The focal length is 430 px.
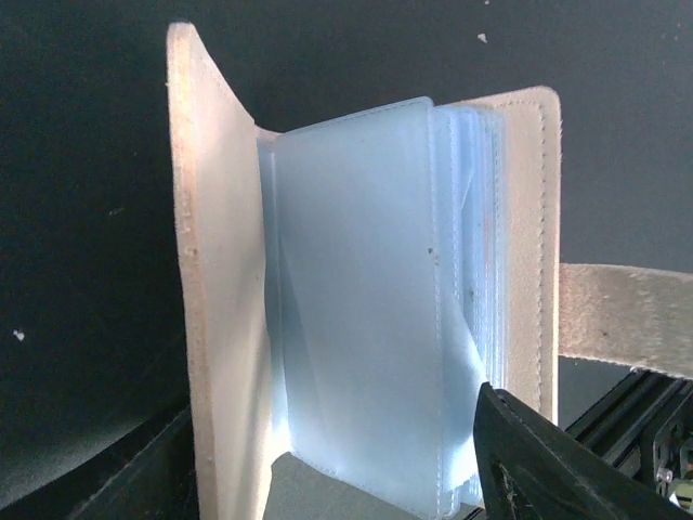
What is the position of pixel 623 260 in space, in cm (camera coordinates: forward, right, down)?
(30.3, 19.8, -0.2)

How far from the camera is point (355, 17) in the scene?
15.3 cm

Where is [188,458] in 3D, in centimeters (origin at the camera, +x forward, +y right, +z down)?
(7.6, -2.9, 3.5)

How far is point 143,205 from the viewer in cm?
11.3

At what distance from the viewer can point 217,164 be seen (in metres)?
0.078

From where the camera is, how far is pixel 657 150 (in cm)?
33.6

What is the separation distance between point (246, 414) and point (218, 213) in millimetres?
44

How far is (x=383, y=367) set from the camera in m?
0.104

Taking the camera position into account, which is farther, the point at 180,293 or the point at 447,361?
the point at 180,293

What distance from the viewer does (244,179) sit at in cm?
10.2

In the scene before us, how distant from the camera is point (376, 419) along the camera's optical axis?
0.107 metres

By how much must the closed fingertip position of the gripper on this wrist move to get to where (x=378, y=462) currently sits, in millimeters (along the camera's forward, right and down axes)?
(12, 7, 18)

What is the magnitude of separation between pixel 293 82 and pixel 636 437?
36.0 centimetres

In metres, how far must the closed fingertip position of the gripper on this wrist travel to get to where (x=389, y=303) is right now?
0.026

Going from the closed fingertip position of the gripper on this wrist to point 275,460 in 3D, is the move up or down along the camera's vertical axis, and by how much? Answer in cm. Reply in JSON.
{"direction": "down", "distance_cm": 3.1}

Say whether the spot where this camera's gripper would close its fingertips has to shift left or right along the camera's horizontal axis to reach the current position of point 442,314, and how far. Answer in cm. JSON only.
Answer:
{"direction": "right", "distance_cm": 2.1}

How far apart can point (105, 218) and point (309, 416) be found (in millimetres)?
77

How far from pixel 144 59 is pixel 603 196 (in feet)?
0.921

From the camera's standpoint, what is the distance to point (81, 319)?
10.5 centimetres

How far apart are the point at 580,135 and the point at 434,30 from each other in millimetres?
134

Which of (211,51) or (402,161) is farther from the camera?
(211,51)

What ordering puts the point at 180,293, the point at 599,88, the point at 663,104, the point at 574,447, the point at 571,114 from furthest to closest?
the point at 663,104 → the point at 599,88 → the point at 571,114 → the point at 180,293 → the point at 574,447

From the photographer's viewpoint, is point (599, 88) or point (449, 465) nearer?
point (449, 465)

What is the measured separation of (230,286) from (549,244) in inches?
2.92

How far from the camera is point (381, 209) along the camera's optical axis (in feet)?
0.328

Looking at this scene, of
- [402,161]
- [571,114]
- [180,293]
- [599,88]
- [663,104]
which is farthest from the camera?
[663,104]

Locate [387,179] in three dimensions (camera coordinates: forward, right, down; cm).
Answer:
(9.8, 0.9, -1.9)
